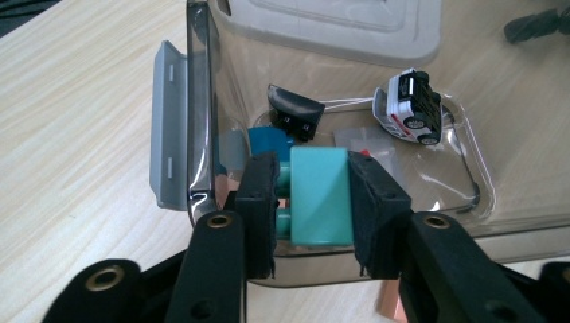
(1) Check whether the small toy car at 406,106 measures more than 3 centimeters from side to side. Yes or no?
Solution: yes
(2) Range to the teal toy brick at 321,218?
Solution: 9.3 centimeters
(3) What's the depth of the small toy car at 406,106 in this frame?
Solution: 20.8 centimeters
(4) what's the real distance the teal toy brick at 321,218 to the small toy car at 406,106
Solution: 14.8 centimeters
